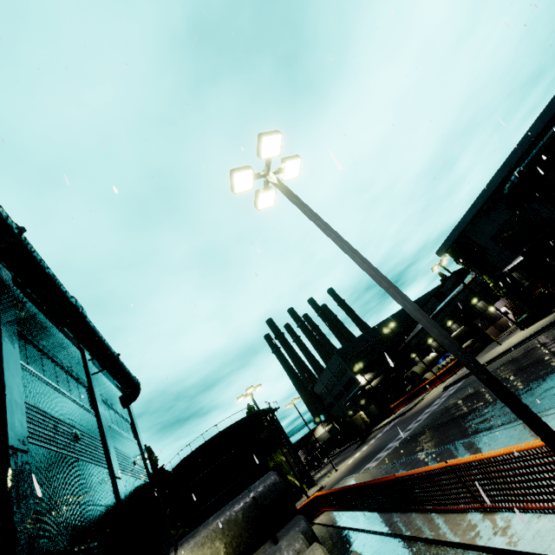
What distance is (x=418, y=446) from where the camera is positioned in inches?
699

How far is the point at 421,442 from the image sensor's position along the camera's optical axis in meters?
17.9

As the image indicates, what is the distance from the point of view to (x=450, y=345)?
5250mm

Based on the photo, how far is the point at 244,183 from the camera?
8320 mm

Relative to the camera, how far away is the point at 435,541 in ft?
22.8

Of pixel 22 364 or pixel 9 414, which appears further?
pixel 22 364

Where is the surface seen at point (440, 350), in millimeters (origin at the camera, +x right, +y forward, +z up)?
(27832, 47500, -12543)

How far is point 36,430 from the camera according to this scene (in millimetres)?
8977

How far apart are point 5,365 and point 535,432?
42.7 ft

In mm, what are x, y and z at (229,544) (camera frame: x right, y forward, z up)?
(-1740, 10031, -9639)

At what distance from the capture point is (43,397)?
10.3 metres

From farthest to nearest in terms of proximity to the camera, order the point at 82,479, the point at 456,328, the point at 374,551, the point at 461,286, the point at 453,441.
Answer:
1. the point at 456,328
2. the point at 461,286
3. the point at 453,441
4. the point at 82,479
5. the point at 374,551

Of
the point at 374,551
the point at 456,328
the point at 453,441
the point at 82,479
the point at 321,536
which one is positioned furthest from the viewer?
the point at 456,328

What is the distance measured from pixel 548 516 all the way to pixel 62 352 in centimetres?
1814

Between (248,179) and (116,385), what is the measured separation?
20812mm

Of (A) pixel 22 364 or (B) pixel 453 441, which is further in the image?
(B) pixel 453 441

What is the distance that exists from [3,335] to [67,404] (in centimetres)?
465

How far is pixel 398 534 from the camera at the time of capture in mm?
8547

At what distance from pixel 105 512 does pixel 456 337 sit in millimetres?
43743

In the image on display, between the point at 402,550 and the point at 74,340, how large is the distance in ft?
57.9

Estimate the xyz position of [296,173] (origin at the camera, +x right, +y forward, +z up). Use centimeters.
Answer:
(62, 922, 344)

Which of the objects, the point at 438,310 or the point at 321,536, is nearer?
the point at 321,536

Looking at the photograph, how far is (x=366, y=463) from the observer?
85.0 feet
